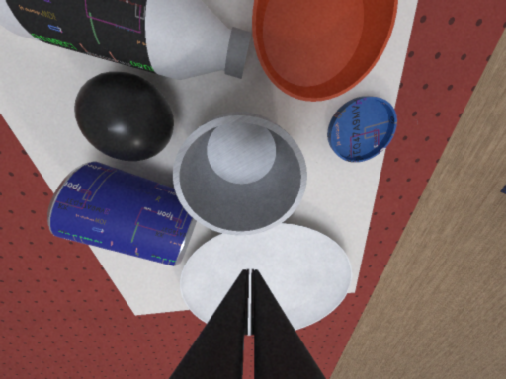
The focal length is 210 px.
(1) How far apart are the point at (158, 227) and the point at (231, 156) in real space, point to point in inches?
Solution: 3.8 inches.
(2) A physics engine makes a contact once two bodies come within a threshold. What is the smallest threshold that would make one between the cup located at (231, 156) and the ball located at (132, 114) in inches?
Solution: 0.7 inches.
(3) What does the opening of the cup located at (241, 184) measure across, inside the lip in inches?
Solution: 3.5 inches.
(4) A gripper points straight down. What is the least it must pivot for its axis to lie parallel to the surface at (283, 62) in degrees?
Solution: 90°.
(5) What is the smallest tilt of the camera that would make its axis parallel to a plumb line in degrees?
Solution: 29°.
